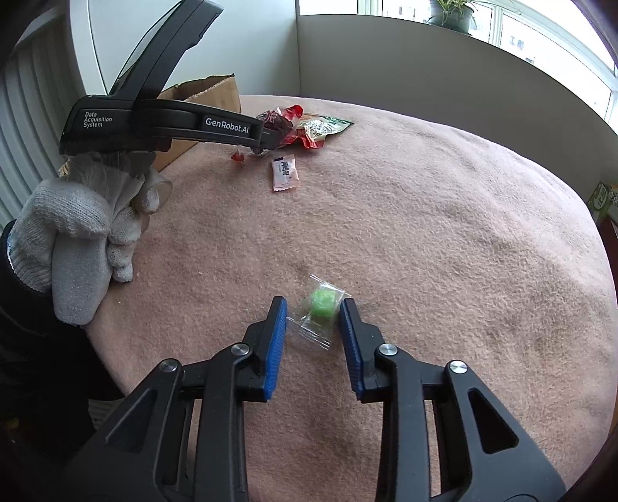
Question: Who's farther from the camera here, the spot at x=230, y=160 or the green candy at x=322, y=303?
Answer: The spot at x=230, y=160, it's more distant.

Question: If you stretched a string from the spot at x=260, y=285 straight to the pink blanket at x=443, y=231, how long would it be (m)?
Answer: About 0.135 m, straight-line.

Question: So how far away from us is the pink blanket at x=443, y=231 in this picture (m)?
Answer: Maybe 0.157 m.

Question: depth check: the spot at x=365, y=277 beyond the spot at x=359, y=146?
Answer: Nope.

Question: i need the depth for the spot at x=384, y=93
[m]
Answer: Roughly 0.601 m.

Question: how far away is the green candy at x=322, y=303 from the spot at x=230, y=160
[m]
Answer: Around 0.186 m, point to point.

